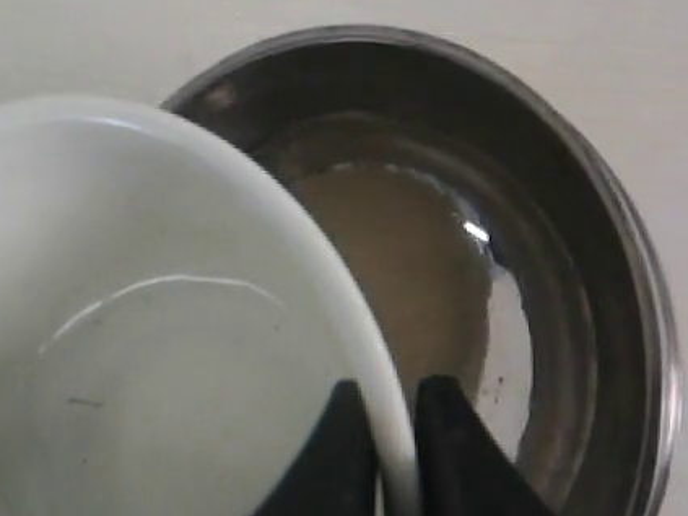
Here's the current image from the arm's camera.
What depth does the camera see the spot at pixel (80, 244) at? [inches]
I'd say 6.0in.
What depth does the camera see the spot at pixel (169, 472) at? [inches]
I'd say 6.0in.
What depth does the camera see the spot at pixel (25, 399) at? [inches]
I'd say 6.3in.
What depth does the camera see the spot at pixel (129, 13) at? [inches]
I'd say 12.1in.
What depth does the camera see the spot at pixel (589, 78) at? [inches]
I'd say 8.8in.
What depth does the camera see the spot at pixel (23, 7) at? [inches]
I'd say 13.1in.
